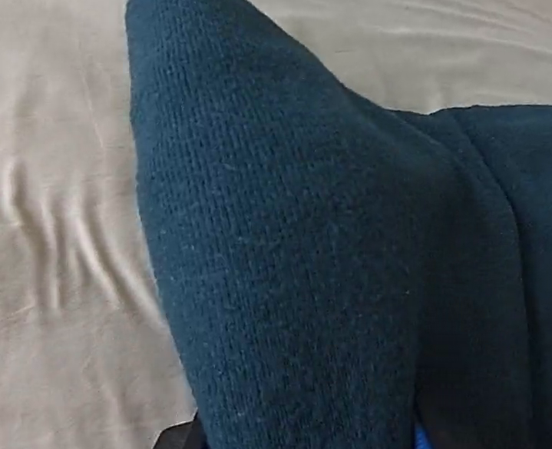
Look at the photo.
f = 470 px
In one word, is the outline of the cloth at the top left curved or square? Curved
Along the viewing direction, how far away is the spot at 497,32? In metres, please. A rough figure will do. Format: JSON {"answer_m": 0.48}
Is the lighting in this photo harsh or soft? The lighting is soft, with no harsh shadows.
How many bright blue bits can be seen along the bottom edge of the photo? Just one
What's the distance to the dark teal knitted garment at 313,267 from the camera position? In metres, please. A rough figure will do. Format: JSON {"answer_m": 0.10}
